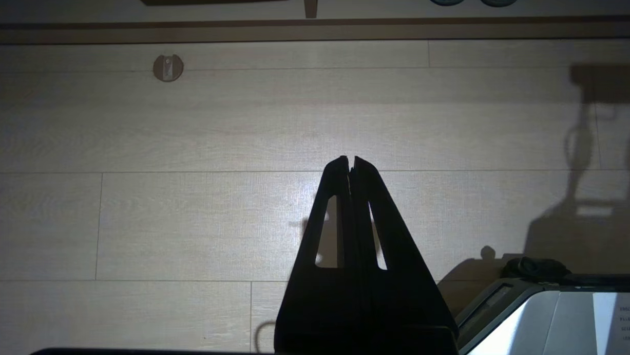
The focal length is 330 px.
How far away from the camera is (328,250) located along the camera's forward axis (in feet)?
2.072

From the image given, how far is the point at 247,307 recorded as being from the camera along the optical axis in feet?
1.922

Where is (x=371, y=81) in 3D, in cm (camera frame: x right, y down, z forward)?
(10.7, -17.9, 62.7)

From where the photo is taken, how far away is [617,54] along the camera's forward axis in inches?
24.23

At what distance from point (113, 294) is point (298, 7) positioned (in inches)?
23.70

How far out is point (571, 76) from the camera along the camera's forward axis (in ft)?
2.016

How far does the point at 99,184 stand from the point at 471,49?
2.436 feet

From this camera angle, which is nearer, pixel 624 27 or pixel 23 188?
pixel 624 27

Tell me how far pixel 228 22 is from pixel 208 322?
523 millimetres

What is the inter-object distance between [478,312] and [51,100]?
0.808 meters

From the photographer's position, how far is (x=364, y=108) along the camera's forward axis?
2.039 feet

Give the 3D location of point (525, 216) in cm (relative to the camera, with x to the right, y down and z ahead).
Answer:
(37.8, 7.1, 58.8)

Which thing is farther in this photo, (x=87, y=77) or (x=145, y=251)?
(x=87, y=77)

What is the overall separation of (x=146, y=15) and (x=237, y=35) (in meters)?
0.154

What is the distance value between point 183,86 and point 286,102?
0.200 metres

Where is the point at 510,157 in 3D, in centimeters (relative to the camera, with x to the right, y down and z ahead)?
(35.7, -3.7, 60.1)

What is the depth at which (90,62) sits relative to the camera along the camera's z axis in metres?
0.650

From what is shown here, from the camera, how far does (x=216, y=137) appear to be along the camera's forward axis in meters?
0.625

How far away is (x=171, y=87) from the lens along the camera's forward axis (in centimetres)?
64.0

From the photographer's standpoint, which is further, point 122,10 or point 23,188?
point 23,188

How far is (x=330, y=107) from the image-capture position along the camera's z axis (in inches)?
24.58
